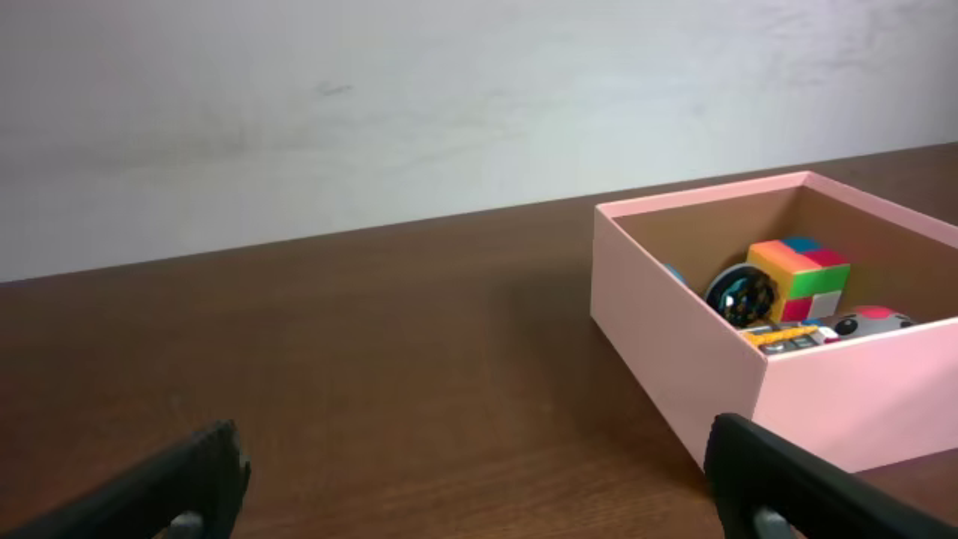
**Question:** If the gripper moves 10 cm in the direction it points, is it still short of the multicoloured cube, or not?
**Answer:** yes

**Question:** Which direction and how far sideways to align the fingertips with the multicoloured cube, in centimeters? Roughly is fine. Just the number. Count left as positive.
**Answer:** -24

